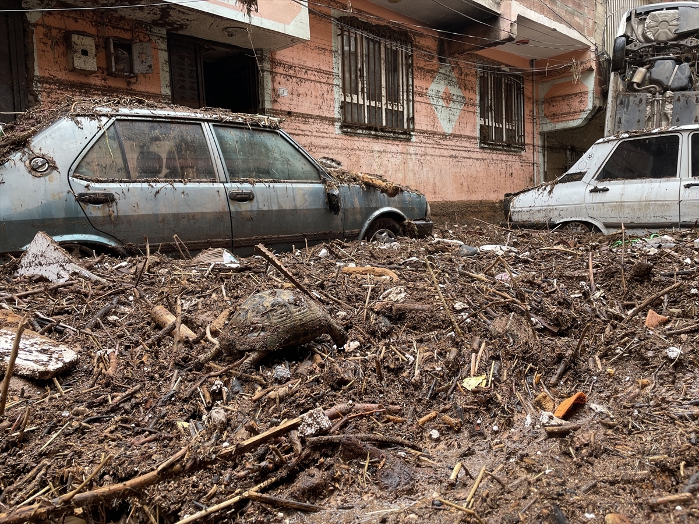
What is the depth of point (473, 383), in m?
2.58
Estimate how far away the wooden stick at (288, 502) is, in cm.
182.0
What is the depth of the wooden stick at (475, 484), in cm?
179.9
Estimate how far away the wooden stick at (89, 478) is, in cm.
181.7
